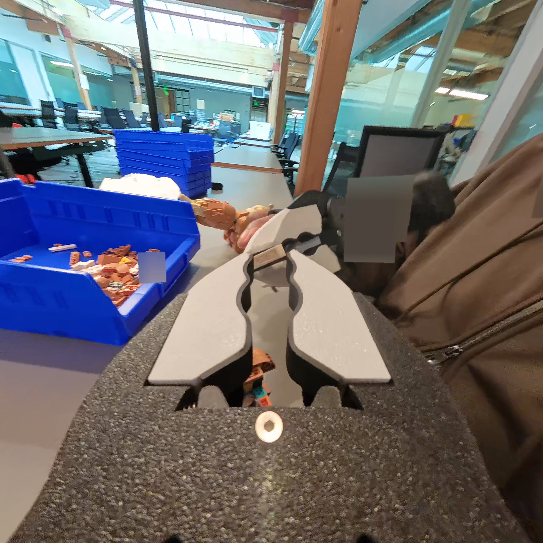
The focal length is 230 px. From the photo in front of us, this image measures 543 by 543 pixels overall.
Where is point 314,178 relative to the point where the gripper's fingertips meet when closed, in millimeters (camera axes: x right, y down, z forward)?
(322, -675, 1540)

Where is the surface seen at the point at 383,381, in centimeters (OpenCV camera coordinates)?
(3.1, 3.0, 6.3)

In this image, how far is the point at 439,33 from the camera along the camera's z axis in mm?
3128

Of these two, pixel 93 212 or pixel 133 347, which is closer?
pixel 133 347

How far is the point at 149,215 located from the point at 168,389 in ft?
1.21

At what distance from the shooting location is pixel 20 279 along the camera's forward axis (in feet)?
0.63

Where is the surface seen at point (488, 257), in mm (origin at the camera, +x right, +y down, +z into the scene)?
(232, -15, 243)

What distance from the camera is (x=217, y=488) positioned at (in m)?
0.04

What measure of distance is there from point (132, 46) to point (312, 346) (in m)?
7.52

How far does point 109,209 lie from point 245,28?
7.00 m

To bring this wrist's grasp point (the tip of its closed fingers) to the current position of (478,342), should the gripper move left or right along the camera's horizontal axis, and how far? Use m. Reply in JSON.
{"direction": "right", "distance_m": 0.197}

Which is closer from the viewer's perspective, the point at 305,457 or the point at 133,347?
the point at 305,457

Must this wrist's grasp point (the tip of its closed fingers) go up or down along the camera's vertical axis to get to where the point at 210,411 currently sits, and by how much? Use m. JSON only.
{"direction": "down", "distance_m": 0.042}

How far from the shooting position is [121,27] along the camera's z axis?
475.9 centimetres

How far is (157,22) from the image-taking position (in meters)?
4.81

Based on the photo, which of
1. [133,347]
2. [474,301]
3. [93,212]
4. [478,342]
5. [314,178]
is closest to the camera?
[133,347]

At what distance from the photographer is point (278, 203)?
40.19 inches

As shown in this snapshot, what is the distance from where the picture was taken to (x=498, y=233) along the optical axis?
253 mm

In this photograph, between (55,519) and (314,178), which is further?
(314,178)

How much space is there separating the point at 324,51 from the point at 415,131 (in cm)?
103.2

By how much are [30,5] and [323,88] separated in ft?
22.64

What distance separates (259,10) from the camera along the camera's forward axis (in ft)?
14.28

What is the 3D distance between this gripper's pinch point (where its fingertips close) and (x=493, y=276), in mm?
247

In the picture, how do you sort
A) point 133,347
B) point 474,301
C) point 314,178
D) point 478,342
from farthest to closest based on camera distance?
point 314,178
point 474,301
point 478,342
point 133,347

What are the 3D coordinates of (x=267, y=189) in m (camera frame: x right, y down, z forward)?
(-0.022, -0.436, 1.213)

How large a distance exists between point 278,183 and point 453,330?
50.80 inches

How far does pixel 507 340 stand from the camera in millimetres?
202
